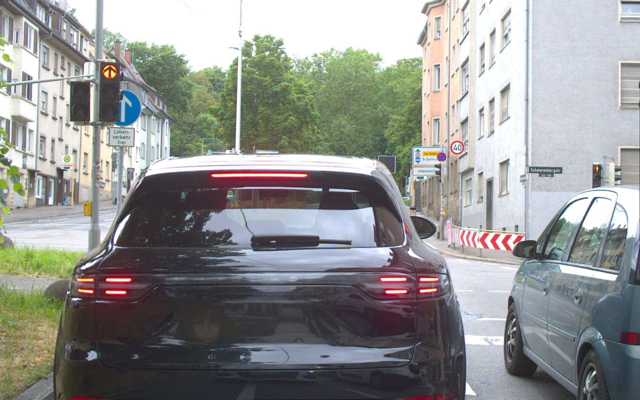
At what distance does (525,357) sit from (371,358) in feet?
14.7

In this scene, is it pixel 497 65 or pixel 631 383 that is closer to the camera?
pixel 631 383

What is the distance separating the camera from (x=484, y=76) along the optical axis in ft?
165

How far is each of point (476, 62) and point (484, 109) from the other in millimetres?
3551

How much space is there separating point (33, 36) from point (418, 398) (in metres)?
65.3

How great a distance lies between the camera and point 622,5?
36.2 m

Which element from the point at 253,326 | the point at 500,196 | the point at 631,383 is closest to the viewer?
the point at 253,326

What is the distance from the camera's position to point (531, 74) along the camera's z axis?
38387 mm

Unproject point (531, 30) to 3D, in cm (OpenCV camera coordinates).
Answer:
(722, -555, 3857)

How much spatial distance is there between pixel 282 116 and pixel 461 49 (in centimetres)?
1012

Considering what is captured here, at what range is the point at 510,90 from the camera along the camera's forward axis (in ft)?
140

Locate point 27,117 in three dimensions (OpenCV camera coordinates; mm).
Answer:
(-17275, -4632, 67851)

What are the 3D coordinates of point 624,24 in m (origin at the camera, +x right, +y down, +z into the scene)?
(9.70, -5.39, 36.13)

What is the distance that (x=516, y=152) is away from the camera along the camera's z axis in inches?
1625

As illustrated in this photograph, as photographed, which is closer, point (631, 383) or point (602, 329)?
point (631, 383)

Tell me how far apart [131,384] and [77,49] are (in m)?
76.6

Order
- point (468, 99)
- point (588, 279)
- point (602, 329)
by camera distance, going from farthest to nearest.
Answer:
point (468, 99), point (588, 279), point (602, 329)

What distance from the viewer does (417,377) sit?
501cm

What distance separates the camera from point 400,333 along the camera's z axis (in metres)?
4.91

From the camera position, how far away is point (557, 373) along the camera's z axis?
25.4ft

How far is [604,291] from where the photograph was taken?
6793 mm

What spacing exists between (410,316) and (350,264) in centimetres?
35

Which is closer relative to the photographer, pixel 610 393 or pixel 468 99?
pixel 610 393
